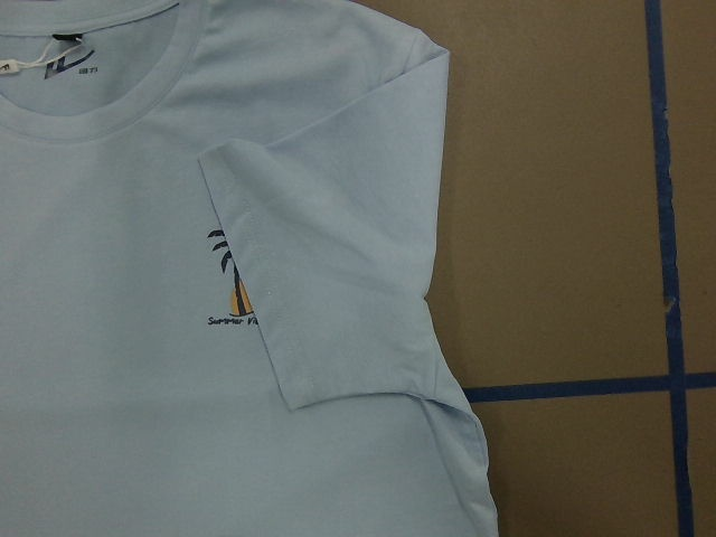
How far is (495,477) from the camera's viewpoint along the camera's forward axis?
0.34 metres

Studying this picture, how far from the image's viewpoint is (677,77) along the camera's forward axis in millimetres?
333

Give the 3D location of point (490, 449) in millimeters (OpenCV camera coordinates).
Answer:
(85, 119, 336)

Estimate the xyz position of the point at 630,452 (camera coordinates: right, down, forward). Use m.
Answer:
(0.175, 0.120, 0.333)

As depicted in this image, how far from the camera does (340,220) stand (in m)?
0.34

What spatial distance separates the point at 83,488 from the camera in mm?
343

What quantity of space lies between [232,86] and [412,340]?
0.671 feet

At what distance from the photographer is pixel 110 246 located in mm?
345

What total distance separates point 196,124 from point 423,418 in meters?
0.24

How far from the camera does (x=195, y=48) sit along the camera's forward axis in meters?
0.34

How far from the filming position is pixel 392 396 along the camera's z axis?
0.34 meters

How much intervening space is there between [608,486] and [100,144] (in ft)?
1.32

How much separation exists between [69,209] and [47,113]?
0.07m

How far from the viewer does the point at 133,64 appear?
1.133 ft

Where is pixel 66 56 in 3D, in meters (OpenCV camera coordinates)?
(-0.197, -0.142, 0.347)

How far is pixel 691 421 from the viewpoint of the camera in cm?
33.2

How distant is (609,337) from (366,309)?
15.8 centimetres

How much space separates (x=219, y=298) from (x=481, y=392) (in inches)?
7.17
